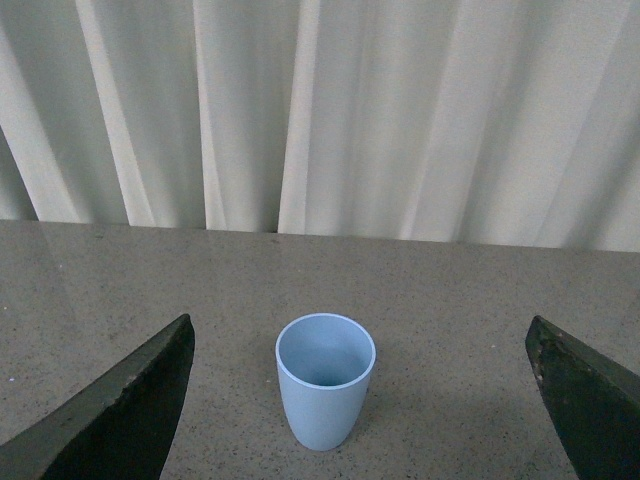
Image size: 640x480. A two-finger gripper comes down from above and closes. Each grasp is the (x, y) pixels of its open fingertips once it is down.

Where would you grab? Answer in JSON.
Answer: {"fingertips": [[269, 368], [379, 373]]}

